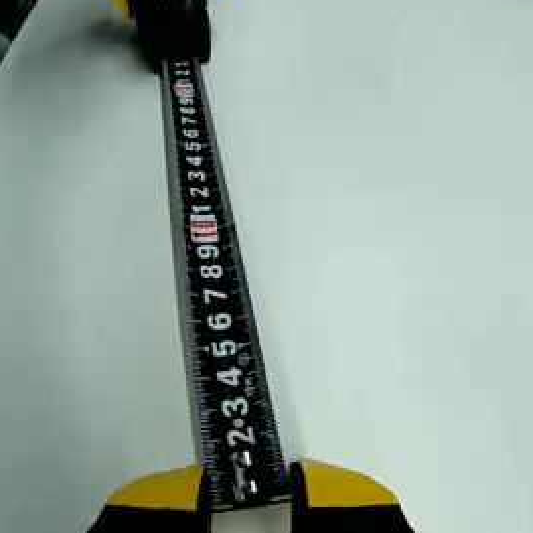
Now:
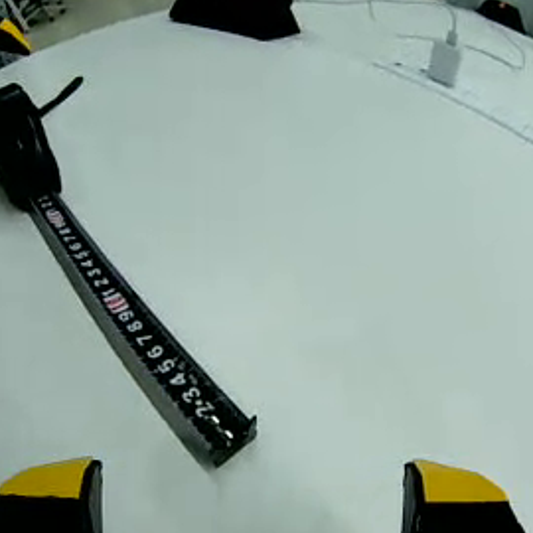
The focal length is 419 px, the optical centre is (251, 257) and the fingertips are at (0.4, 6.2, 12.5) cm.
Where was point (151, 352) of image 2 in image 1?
[214, 318]
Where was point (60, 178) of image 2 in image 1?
[210, 46]
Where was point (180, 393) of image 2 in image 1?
[222, 399]
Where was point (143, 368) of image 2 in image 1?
[193, 336]
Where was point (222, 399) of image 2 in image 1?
[268, 434]
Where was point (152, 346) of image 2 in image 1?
[220, 311]
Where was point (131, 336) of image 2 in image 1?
[199, 284]
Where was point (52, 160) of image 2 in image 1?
[203, 21]
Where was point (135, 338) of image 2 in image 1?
[203, 289]
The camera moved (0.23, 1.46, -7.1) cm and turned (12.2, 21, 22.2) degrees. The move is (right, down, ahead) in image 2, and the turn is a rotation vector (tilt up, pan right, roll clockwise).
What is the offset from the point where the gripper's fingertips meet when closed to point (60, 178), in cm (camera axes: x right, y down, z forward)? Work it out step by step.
Same point in image 1: (210, 46)
Lens distortion: too large to triangulate
Estimated depth ≈ 29.0 cm
Right of the camera ≈ -14.5 cm
Down from the camera ≈ -6.0 cm
Offset = (right, down, depth) − fingertips = (-14.5, -6.0, 29.0) − (0.4, 6.2, 12.5) = (-14.9, -12.2, 16.5) cm
If I closed now, would that point be between the fingertips? no
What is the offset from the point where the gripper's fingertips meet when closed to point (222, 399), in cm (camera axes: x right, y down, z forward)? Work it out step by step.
Same point in image 1: (268, 434)
Lens distortion: large, but it mostly cancels out here
Without the rotation = (268, 434) rotated by (-12.2, -21, -22.2) degrees = (203, 564)
Parallax in y = 564 − 399 = 165 px
Pixels from centre = 564 − 257 = 307 px
Depth = (focal length × move down − pixels from centre × move ahead) / parallax = (419 × 1.46 − 307 × (-7.1)) / 165 = (611.74 − (-2179.7)) / 165 = 2791.44 / 165 = 16.9 cm
Right of the camera ≈ -1.3 cm
Down from the camera ≈ 6.0 cm
Offset = (right, down, depth) − fingertips = (-1.3, 6.0, 16.9) − (0.4, 6.2, 12.5) = (-1.7, -0.2, 4.4) cm
If I closed now, would that point be between the fingertips? no
